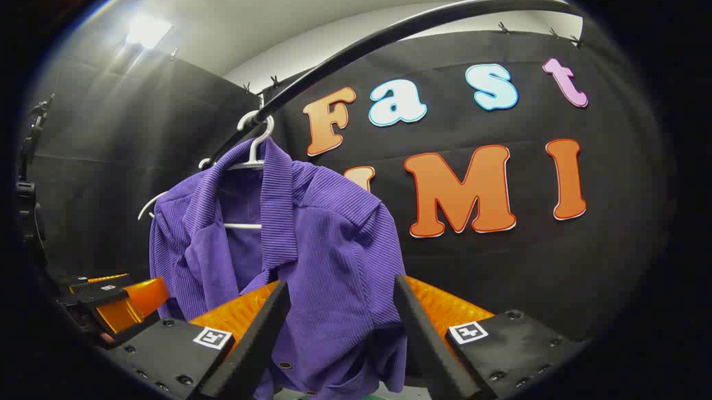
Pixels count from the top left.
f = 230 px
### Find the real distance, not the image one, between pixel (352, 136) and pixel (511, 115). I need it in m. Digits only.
0.684

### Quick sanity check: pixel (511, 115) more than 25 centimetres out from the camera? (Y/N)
Y

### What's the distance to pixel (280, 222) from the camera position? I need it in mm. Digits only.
274

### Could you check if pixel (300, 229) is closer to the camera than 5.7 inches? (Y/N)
N

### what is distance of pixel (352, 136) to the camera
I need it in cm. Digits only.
93.4

